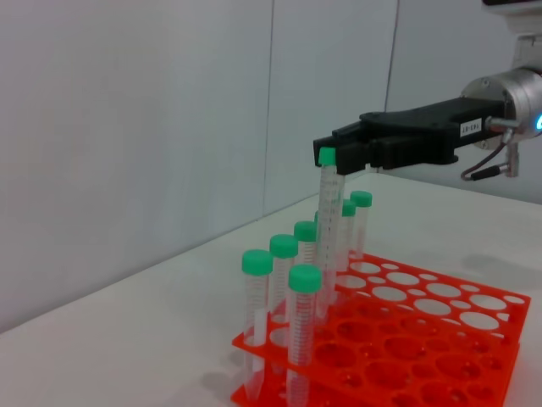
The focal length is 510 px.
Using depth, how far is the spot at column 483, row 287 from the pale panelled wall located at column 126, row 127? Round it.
37 cm
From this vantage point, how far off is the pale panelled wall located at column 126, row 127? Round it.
52 cm
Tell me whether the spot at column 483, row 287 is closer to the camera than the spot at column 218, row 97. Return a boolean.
true
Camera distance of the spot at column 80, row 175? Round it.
49 cm
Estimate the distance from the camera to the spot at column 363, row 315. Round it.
41 cm
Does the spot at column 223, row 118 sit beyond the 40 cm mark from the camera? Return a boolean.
true
